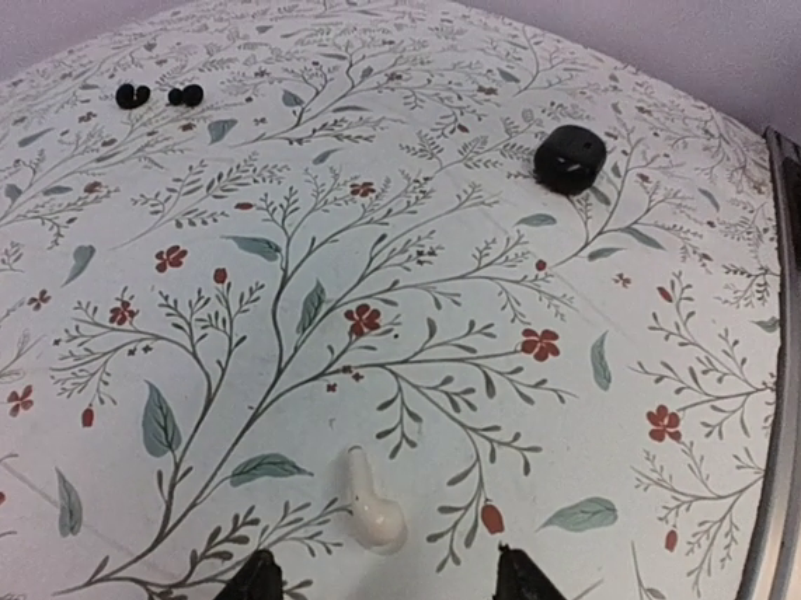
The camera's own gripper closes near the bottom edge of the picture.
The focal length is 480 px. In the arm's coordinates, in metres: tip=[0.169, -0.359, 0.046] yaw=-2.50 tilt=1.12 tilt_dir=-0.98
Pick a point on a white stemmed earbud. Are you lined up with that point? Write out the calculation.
White stemmed earbud: at (379, 517)
Where the gripper would land if it went straight down: (375, 595)
Gap right in the picture ≈ 0.001 m
Gap up in the picture ≈ 0.024 m
Picture right, in the arm's axes = (cos(yaw), sin(yaw)) = (cos(-2.50), sin(-2.50)) = (-0.801, -0.598)
Picture up, in the arm's axes = (-sin(yaw), cos(yaw)) = (0.598, -0.801)
Move = gap right × picture right + gap up × picture up = 0.001 × (-0.801, -0.598) + 0.024 × (0.598, -0.801) = (0.014, -0.020) m
Target = tip + move = (0.169, -0.359) + (0.014, -0.020) = (0.183, -0.379) m
Length of the move = √(0.014² + (-0.020)²) = 0.024 m
Lined up (within 0.02 m)? 0.024 ≥ 0.02, so no
